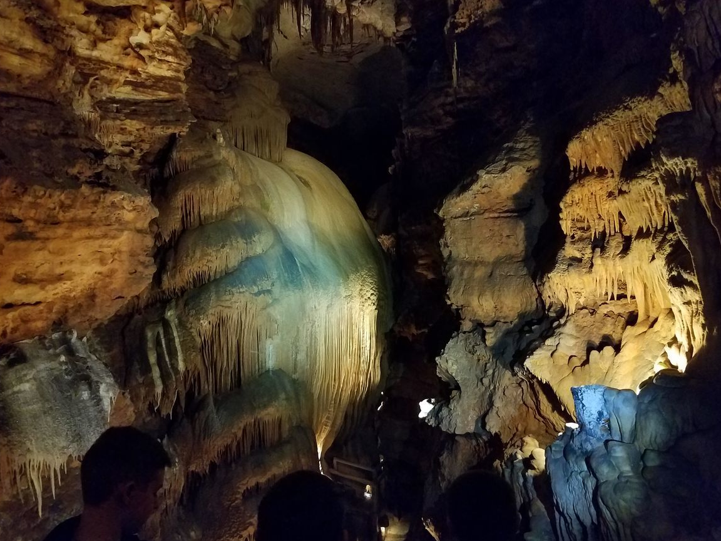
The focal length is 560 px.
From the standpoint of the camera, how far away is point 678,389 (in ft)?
10.5

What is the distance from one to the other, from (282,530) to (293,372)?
438 centimetres

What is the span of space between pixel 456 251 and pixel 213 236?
227 centimetres

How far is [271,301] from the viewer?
5.36m

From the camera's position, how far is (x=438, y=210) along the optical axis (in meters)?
5.41

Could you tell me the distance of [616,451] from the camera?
332 centimetres

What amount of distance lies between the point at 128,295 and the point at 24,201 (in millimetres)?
1262

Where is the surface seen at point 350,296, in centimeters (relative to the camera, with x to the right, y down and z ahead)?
(-11, 29, 634)

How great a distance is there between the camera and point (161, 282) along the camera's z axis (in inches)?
196

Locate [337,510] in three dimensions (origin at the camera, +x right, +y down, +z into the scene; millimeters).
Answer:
(-55, 575, 1341)

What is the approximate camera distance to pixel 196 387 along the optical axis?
16.3 feet

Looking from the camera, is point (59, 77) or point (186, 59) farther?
point (186, 59)

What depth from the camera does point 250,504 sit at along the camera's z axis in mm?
4887

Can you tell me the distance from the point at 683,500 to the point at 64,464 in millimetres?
3866

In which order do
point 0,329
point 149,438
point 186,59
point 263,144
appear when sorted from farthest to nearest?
point 263,144 > point 186,59 > point 0,329 > point 149,438

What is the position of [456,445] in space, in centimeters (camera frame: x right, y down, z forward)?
(91, 165, 528)

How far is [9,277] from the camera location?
371 centimetres

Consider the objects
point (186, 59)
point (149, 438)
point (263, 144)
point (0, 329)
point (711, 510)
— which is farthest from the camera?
point (263, 144)

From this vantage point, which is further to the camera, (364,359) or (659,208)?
(364,359)

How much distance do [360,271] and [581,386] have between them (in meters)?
3.20

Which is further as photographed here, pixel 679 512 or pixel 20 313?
pixel 20 313

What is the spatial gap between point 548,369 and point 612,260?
1.02m

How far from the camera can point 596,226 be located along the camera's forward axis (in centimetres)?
428
